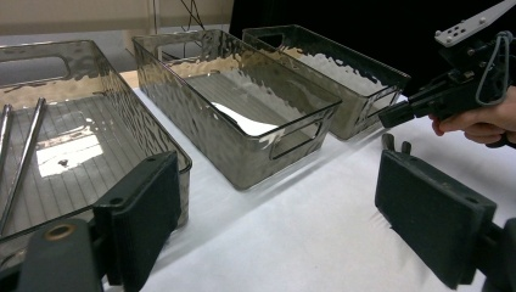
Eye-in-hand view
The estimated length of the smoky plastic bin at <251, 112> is twenty-seven centimetres.
